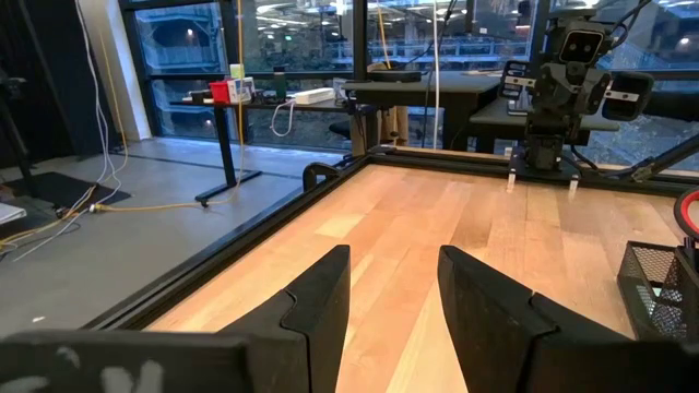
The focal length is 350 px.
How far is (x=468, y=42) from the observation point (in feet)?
9.786

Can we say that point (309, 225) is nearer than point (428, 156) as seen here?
Yes

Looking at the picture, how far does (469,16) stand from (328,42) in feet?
4.442

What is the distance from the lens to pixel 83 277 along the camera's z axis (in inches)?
74.99

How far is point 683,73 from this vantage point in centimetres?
248.9

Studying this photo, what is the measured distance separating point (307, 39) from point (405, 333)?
12.259 feet

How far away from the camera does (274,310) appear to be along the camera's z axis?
6.6cm

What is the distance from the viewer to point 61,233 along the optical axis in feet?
7.890

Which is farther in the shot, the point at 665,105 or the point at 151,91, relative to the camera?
the point at 151,91

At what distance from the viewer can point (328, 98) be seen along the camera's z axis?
2.308 m

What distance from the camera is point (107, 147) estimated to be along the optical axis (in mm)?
4227

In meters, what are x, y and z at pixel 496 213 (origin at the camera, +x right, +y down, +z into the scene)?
(0.228, 0.021, 0.558)

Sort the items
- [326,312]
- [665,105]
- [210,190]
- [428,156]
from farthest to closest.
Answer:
[210,190] > [428,156] > [665,105] > [326,312]

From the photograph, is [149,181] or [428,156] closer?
[428,156]

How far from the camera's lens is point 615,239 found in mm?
474

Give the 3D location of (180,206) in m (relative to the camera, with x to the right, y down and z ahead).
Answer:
(-1.353, 0.051, 2.781)

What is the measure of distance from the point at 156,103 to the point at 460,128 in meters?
4.832

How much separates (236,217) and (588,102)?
8.008ft

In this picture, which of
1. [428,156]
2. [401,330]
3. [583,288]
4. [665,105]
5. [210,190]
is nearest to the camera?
[401,330]

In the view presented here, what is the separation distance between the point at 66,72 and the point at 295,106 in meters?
3.170

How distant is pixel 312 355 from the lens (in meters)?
0.062

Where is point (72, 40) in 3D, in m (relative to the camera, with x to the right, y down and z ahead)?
(-2.993, -1.709, 3.746)

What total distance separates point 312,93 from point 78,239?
1815mm
